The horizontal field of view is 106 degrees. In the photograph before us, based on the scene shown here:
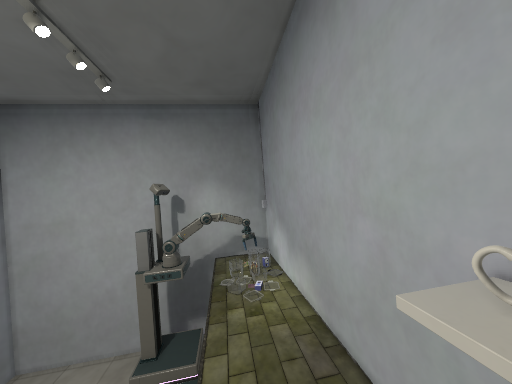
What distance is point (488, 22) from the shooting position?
32.2 centimetres

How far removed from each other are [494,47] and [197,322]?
261.3cm

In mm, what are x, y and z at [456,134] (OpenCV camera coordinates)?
(393, -113, 377)

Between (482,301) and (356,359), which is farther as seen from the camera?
(356,359)

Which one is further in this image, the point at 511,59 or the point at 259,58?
the point at 259,58

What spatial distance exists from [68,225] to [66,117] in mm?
1064

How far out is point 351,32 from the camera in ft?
2.10

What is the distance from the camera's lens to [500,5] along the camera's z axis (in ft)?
1.01

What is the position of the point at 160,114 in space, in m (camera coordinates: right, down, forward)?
(-1.014, -0.823, 2.041)

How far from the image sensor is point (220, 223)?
212.7 cm

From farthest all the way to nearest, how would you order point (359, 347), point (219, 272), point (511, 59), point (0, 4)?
point (219, 272)
point (0, 4)
point (359, 347)
point (511, 59)

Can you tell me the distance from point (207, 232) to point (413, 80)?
200.8 cm

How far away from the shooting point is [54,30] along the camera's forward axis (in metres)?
1.08

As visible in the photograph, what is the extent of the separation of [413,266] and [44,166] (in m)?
2.84

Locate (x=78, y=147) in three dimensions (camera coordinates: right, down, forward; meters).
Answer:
(-1.764, -0.442, 1.911)

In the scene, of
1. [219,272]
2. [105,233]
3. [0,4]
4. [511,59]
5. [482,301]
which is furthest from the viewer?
[105,233]

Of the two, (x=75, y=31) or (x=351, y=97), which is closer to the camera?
(x=351, y=97)

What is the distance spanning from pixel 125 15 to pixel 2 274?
245.2 centimetres

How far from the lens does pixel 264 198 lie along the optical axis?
2211 millimetres

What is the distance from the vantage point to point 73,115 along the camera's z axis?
190.8cm

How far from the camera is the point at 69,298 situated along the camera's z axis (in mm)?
1878

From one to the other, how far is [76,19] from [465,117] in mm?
1728

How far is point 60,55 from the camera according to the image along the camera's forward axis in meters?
1.29
